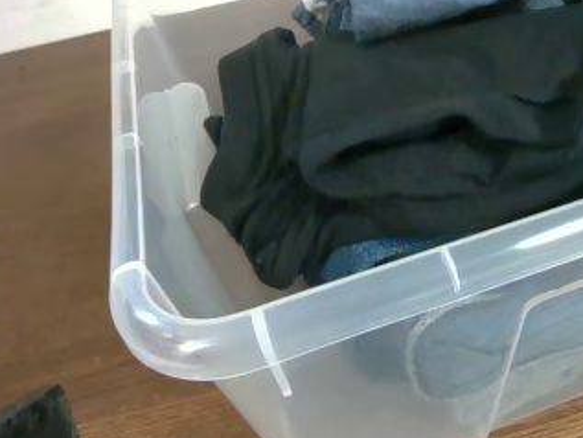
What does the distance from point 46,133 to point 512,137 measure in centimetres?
40.8

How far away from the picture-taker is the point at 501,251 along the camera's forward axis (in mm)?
129

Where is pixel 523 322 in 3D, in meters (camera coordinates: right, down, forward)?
(0.065, 0.029, 0.162)

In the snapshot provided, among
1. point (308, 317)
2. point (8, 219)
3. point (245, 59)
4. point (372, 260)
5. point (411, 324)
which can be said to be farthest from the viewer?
point (8, 219)

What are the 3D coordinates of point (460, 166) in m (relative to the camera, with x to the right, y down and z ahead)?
(0.046, -0.014, 0.158)

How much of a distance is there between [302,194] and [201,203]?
0.04 m

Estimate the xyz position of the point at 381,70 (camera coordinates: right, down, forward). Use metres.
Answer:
(0.029, -0.047, 0.187)

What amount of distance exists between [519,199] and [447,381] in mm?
61

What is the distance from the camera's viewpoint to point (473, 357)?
0.569ft

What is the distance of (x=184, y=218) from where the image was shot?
201mm

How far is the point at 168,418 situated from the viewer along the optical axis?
273mm

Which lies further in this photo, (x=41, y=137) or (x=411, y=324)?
(x=41, y=137)

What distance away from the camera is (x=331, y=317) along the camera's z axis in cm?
12.9

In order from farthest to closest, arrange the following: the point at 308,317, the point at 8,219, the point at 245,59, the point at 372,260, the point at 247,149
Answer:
the point at 8,219
the point at 245,59
the point at 247,149
the point at 372,260
the point at 308,317

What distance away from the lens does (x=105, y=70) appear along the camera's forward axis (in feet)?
1.75

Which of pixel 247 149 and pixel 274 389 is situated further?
pixel 247 149

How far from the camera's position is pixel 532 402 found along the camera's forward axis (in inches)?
8.74

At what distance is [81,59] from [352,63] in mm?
431

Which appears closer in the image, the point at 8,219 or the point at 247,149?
the point at 247,149

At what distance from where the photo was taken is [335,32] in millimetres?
219

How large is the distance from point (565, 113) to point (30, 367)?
276 millimetres

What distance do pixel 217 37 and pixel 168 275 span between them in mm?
225

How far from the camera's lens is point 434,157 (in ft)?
0.53
